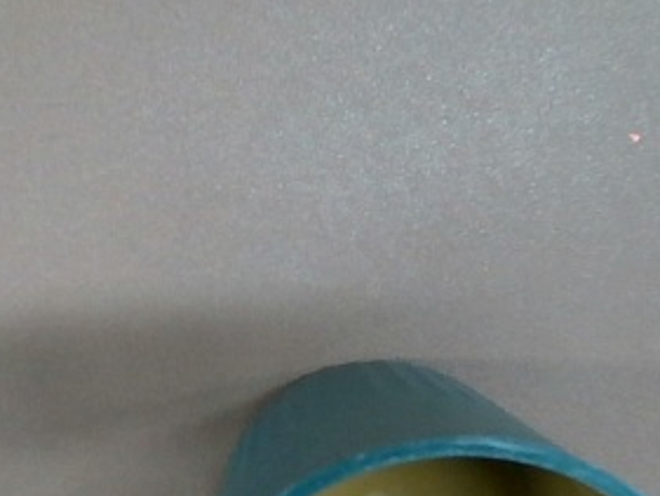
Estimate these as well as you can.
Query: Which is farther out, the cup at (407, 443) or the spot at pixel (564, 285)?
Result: spot at pixel (564, 285)
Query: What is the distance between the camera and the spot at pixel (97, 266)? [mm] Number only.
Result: 211
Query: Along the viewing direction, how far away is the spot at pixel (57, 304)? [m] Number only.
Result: 0.210
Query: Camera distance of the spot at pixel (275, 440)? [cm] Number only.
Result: 17.1
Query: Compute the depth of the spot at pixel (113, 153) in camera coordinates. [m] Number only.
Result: 0.211
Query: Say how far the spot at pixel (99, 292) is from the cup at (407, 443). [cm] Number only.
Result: 9.9
